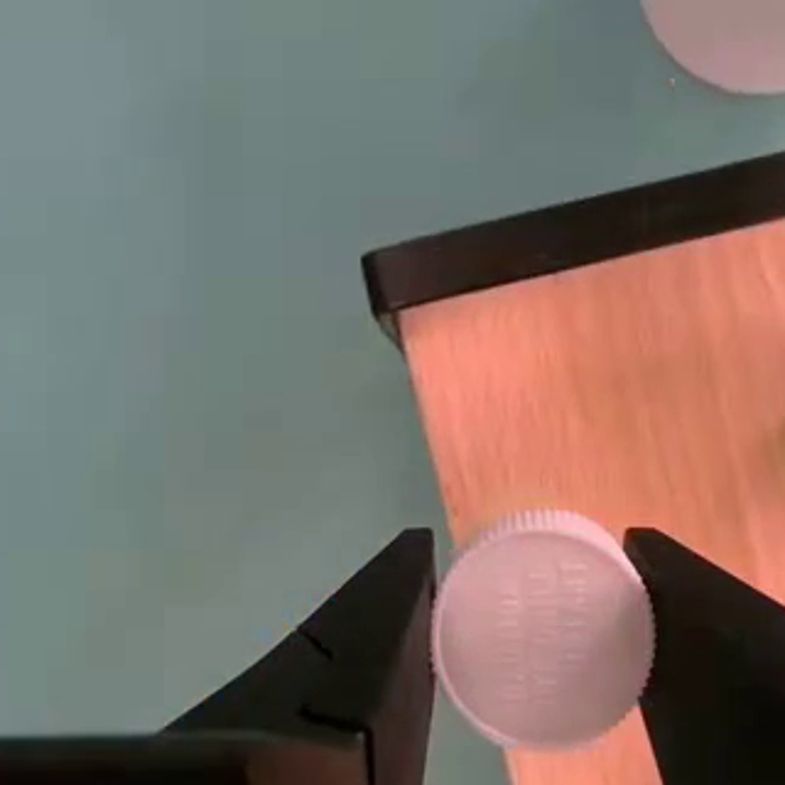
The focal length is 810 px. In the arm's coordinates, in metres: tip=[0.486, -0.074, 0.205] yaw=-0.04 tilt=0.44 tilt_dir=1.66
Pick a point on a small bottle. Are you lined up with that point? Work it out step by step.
Small bottle: pixel (538, 629)
Going straight down, the gripper lands at: (549, 576)
Gap right in the image ≈ -0.002 m
Gap up in the image ≈ -0.004 m
Image right, in the arm's axes = (cos(yaw), sin(yaw)) = (cos(-0.04), sin(-0.04)) = (0.999, -0.040)
Image up, in the arm's axes = (-sin(yaw), cos(yaw)) = (0.040, 0.999)
Move = gap right × image right + gap up × image up = -0.002 × (0.999, -0.040) + (-0.004) × (0.040, 0.999) = (-0.002, -0.004) m
Goal = tip + move = (0.486, -0.074) + (-0.002, -0.004) = (0.484, -0.078) m
Distance to move = √((-0.002)² + (-0.004)²) = 0.004 m
Lined up (within 0.02 m)? 0.004 < 0.02, so yes
